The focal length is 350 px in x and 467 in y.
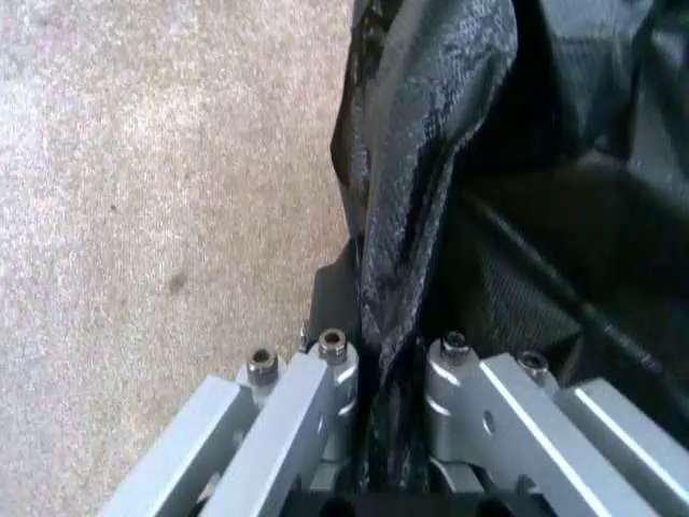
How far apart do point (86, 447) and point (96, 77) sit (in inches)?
10.88

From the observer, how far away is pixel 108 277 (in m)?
0.327

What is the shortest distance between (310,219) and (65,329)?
0.237m

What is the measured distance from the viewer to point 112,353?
1.031 ft

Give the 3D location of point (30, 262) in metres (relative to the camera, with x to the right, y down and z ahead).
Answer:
(-0.294, 0.000, 0.323)

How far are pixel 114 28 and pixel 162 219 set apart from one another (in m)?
0.177

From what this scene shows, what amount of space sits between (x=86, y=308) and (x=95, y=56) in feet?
0.670

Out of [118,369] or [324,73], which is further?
[324,73]

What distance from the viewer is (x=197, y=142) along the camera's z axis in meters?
0.361

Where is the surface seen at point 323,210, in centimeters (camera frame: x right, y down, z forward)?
(-2.1, -4.0, 35.9)

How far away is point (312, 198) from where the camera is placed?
360 mm

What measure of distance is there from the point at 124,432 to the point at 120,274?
108 millimetres

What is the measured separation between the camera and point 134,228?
1.108 ft

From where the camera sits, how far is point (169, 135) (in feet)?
1.178

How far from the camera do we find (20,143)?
0.344 m

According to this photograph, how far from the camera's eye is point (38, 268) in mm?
323

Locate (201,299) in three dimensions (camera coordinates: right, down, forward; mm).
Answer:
(-135, 27, 331)

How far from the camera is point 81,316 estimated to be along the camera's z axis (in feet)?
1.043

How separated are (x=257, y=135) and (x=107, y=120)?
154 mm

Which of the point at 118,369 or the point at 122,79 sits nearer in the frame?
the point at 118,369
